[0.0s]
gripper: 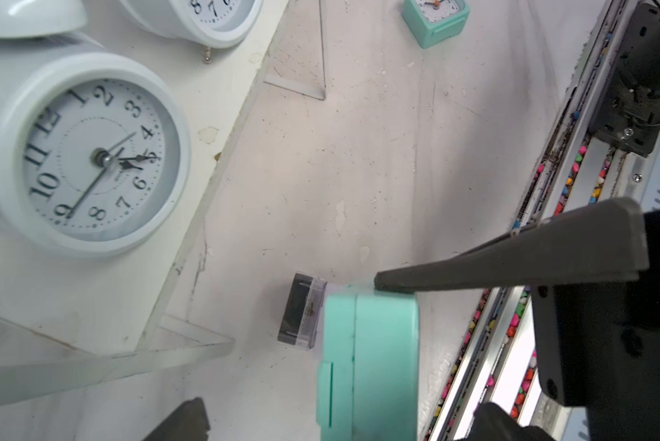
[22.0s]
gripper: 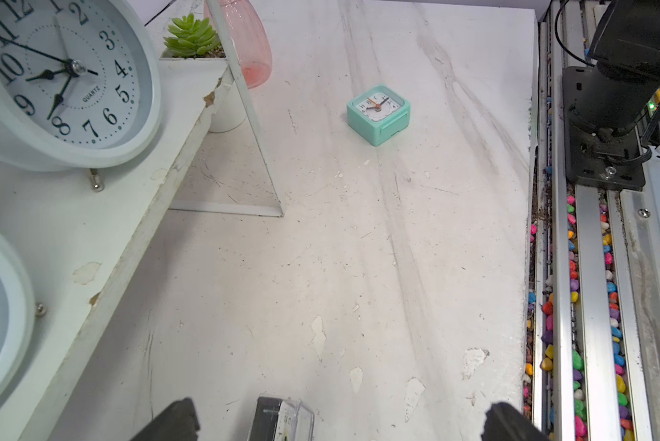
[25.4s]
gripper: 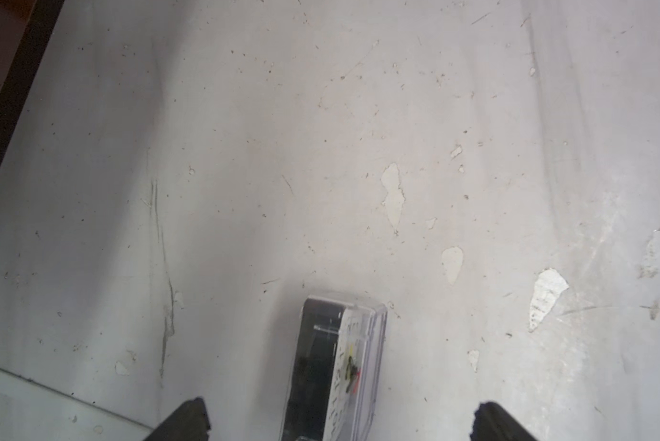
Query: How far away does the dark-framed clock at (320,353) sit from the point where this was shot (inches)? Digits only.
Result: 4.8
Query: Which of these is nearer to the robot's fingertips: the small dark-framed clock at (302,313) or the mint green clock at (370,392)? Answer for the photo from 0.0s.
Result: mint green clock
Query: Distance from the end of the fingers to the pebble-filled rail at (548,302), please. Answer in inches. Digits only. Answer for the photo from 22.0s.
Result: 11.1
